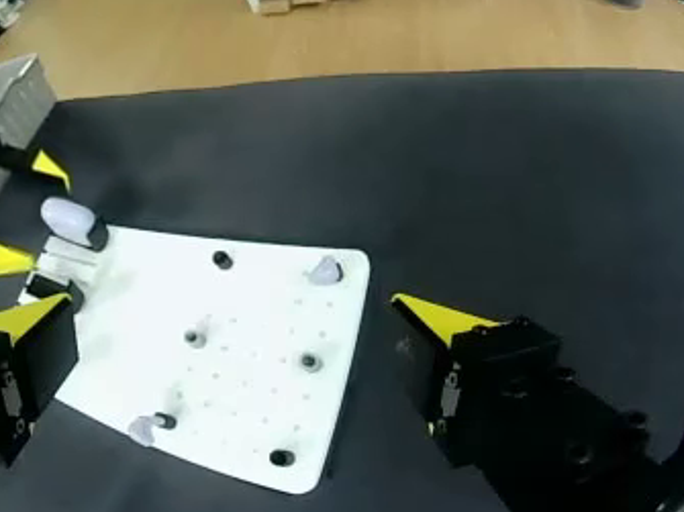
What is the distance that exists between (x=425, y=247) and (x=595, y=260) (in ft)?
0.392

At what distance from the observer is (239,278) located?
296mm

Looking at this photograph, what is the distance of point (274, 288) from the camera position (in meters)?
0.288

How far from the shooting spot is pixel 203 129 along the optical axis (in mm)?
387

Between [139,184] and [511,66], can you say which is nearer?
[139,184]

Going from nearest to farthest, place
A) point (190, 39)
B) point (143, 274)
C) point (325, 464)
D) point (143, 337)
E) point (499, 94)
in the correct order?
point (325, 464), point (143, 337), point (143, 274), point (499, 94), point (190, 39)

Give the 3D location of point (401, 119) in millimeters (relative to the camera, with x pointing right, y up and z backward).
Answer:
(51, 110, -343)

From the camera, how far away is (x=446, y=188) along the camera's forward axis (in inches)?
11.96

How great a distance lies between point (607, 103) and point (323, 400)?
316 mm

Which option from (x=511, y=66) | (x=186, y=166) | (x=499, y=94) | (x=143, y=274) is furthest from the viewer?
(x=511, y=66)

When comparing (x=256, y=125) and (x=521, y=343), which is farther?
(x=256, y=125)

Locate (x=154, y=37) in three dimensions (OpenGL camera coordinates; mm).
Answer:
(-988, 1158, -1940)

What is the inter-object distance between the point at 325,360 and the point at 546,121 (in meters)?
0.243

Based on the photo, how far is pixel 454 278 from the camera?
0.273 meters

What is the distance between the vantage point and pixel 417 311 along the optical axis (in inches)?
4.18

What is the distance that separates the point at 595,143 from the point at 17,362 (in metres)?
0.359

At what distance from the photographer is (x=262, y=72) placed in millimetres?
1597

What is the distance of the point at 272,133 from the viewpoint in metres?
0.365

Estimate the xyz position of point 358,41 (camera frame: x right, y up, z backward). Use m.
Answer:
(0.091, 0.834, -1.565)

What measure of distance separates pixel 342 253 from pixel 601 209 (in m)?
0.189

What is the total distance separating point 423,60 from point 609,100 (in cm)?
128.0

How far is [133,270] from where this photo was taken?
0.316 m

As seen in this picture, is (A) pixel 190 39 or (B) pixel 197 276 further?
(A) pixel 190 39
